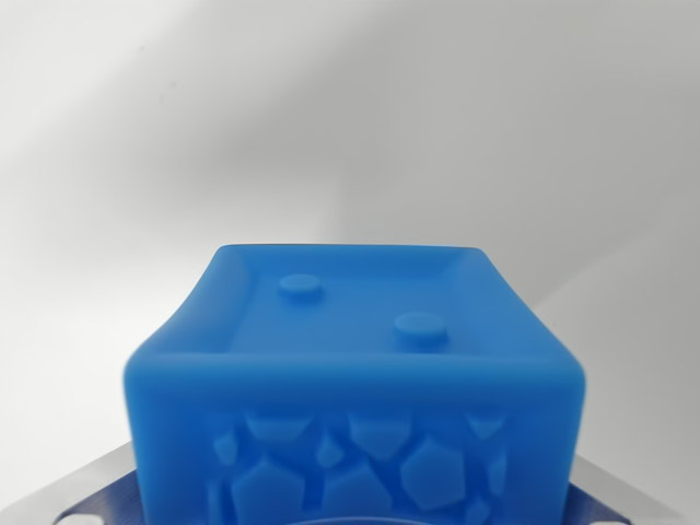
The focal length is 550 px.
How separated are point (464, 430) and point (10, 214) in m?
0.137

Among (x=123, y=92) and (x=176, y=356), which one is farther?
(x=123, y=92)

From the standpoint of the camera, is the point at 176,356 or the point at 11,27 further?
the point at 11,27

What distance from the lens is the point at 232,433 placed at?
0.228ft

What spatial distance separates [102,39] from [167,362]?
0.103 meters

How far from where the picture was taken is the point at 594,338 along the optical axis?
161 millimetres

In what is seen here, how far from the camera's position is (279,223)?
150mm

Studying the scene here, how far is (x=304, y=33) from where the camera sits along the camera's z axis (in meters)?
0.136

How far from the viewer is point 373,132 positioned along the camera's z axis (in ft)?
0.469

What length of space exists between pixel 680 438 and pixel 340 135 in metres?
0.137

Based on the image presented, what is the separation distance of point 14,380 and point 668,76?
198mm

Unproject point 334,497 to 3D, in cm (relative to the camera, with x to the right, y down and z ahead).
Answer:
(-0.3, 3.0, 7.3)

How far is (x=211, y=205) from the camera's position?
0.149 meters

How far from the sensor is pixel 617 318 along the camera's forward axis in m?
0.159

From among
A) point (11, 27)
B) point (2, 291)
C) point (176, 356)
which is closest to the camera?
point (176, 356)

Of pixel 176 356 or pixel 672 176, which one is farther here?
pixel 672 176

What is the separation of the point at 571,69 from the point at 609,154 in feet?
0.080

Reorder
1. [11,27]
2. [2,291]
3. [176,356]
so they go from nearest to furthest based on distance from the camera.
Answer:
1. [176,356]
2. [11,27]
3. [2,291]

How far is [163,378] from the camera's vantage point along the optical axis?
6.7cm

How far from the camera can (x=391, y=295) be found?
0.313 ft

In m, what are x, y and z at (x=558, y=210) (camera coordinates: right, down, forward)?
(0.054, -0.014, 0.149)

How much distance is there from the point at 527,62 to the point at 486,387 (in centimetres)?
9.8

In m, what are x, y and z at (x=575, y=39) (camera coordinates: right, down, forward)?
(0.053, -0.055, 0.136)
